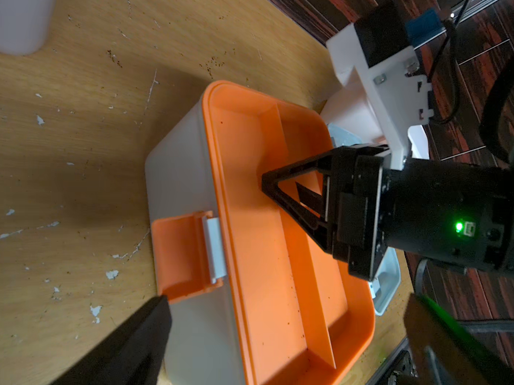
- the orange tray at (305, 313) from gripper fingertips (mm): 121
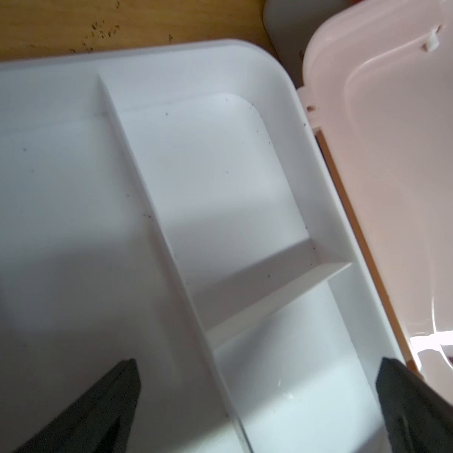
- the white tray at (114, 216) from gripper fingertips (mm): 84
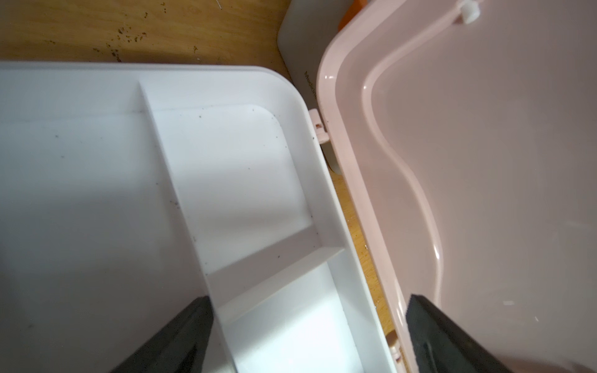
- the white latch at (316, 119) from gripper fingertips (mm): 98
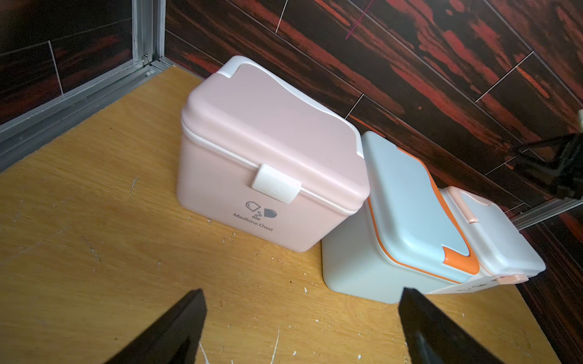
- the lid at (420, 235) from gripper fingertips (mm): 192
